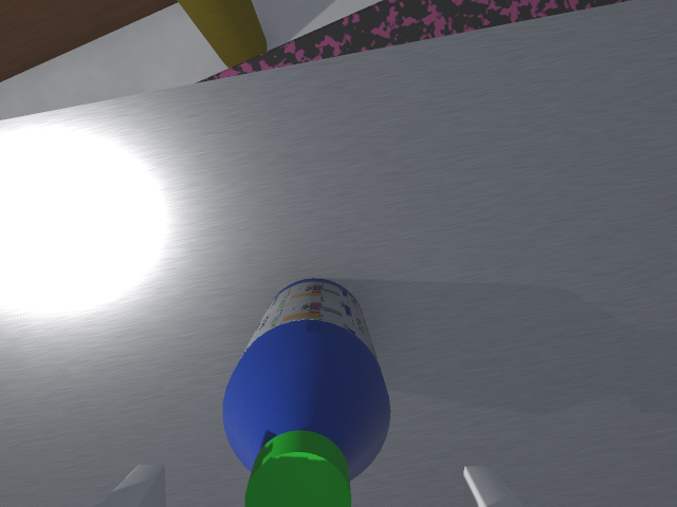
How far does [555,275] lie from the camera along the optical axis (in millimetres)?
331

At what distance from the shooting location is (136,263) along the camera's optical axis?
323mm

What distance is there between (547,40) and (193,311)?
28.7 cm

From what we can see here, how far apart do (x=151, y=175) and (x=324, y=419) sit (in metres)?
0.221

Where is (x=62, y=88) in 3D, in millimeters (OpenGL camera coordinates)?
(-509, 305, -903)

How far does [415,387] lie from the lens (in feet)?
1.104

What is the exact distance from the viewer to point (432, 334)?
33.3 cm

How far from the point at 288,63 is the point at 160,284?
0.543 feet

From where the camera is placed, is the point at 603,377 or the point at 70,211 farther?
the point at 603,377

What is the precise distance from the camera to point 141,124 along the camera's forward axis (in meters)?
0.314

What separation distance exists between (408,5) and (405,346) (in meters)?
0.220

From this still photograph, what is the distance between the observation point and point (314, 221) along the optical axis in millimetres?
323

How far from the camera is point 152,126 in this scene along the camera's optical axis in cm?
31.4

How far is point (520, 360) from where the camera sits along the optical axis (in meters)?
0.336

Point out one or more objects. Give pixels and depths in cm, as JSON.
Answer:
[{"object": "bottle", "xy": [307, 399], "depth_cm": 16.6}]

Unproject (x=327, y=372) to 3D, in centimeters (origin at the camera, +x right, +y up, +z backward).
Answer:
(-0.4, -4.3, -17.8)
